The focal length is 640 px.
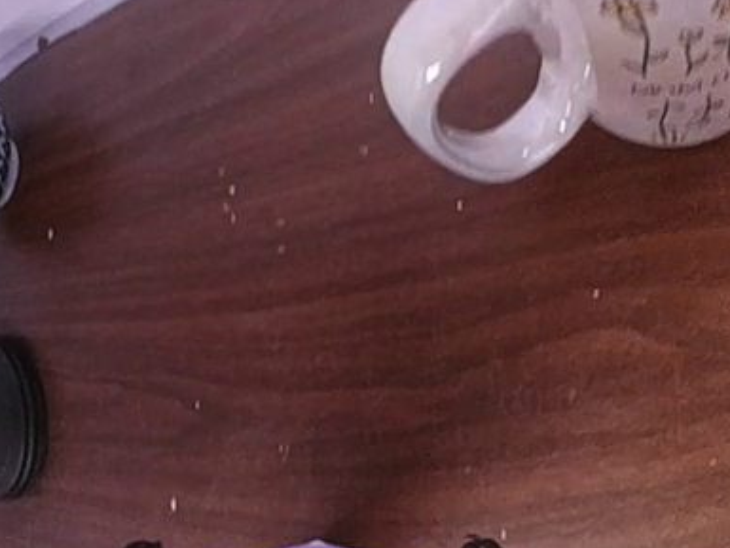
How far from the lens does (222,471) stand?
278 mm

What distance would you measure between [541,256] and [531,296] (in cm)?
1.4

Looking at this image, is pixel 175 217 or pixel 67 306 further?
pixel 67 306

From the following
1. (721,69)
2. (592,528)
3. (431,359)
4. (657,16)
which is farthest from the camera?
(431,359)

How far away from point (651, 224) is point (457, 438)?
0.103 meters

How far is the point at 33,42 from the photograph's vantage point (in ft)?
1.297

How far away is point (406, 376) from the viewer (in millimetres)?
243

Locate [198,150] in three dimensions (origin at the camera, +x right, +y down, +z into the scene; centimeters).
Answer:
(-8.1, -6.0, 30.2)

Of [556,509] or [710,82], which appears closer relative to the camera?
[710,82]

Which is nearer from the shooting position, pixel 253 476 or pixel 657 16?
pixel 657 16

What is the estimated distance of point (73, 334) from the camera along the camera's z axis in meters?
0.335

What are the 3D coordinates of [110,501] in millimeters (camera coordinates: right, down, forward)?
(-133, 124, 311)

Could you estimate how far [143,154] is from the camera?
32.1cm

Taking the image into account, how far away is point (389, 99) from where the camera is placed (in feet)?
0.488

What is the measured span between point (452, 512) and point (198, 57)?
0.246m

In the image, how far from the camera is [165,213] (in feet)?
1.011

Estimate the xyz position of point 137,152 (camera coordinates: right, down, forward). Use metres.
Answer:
(-0.121, -0.064, 0.323)

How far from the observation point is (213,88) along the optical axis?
302 millimetres

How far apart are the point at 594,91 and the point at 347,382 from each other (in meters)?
0.146

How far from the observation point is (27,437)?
33.0 cm

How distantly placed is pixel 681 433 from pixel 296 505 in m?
0.155

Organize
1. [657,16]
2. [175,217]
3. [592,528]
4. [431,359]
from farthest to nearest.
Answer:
[175,217], [431,359], [592,528], [657,16]

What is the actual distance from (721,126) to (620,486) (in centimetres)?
12.3
